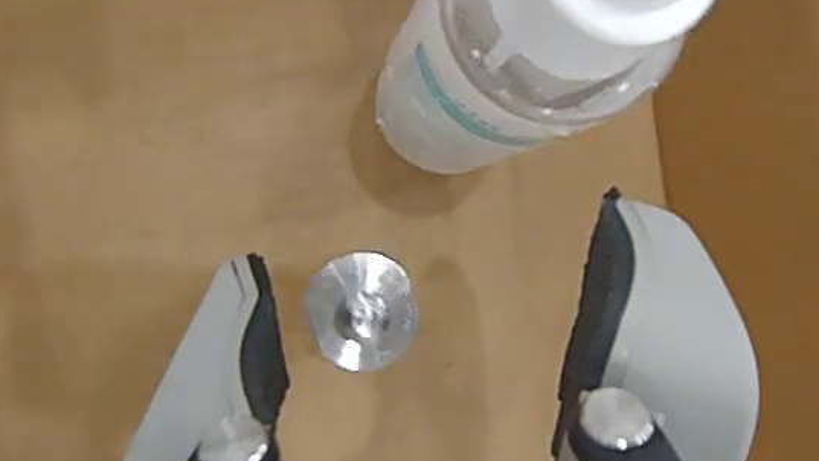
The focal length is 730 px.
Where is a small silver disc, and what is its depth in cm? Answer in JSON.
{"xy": [360, 312], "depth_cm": 19.9}
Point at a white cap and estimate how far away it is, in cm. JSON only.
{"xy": [557, 16], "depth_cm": 9.2}
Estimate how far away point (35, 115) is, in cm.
18.2
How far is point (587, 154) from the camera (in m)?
0.212
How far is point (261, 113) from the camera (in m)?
0.193
